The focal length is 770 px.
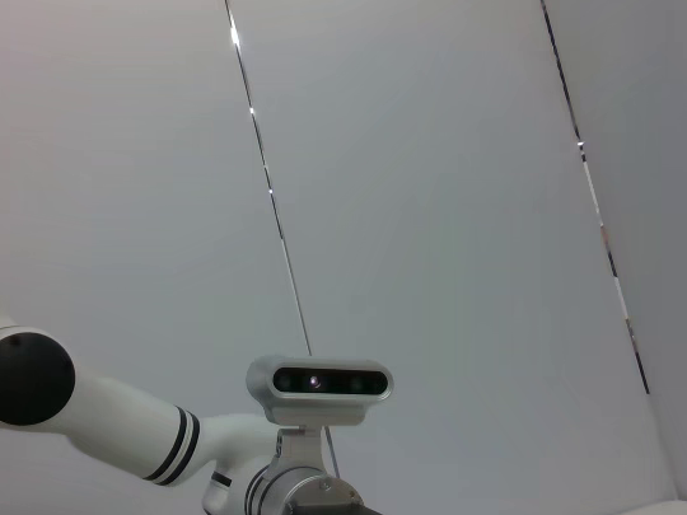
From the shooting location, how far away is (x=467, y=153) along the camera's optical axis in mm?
975

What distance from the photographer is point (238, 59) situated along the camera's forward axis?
93.9cm

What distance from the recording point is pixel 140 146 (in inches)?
35.74

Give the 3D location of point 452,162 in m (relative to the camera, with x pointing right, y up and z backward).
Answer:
(0.137, 0.120, -0.971)

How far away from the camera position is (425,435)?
0.930 m

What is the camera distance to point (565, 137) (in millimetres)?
996

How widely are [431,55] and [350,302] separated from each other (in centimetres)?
32.9

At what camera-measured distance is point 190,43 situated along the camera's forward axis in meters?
0.931

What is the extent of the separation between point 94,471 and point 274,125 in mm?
451

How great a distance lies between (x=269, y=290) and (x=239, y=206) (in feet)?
0.349

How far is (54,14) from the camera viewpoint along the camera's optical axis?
907 millimetres

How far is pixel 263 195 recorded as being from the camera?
928 mm

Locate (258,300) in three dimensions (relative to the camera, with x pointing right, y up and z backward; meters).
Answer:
(-0.101, -0.052, -0.913)

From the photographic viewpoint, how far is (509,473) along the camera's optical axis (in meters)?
0.940

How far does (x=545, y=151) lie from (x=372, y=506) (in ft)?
1.614

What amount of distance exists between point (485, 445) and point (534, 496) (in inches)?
3.42

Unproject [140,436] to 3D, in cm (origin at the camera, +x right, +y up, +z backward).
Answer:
(-14.3, -12.6, -54.2)

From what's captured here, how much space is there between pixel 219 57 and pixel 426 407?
1.613 ft
